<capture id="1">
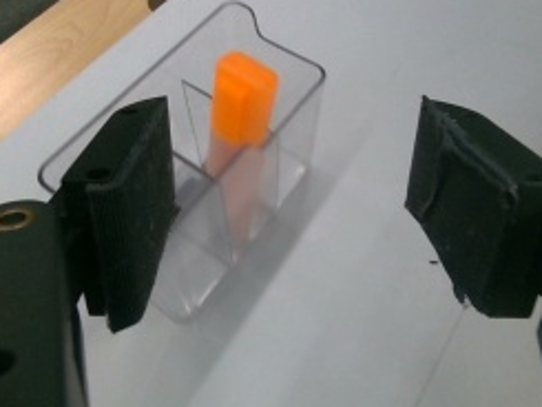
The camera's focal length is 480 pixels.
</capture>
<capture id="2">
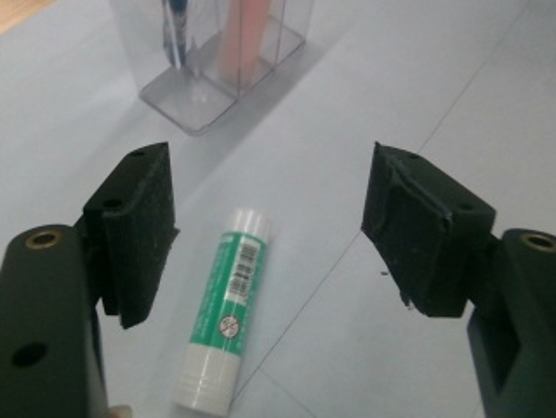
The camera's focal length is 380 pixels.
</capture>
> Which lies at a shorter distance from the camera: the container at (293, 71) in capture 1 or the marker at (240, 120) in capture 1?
marker
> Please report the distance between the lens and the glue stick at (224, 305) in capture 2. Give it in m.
0.173
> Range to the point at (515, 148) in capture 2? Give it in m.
0.265
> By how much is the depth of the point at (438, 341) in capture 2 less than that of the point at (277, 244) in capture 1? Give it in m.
0.081
